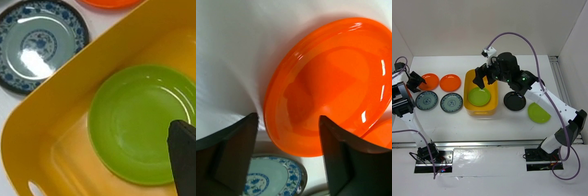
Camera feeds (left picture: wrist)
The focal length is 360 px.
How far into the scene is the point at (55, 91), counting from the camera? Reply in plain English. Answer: The camera is 40.7 centimetres from the point at (55, 91).
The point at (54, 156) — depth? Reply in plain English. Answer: Roughly 46.8 centimetres from the viewpoint.
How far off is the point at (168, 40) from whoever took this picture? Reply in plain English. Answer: It's 48.9 centimetres away.
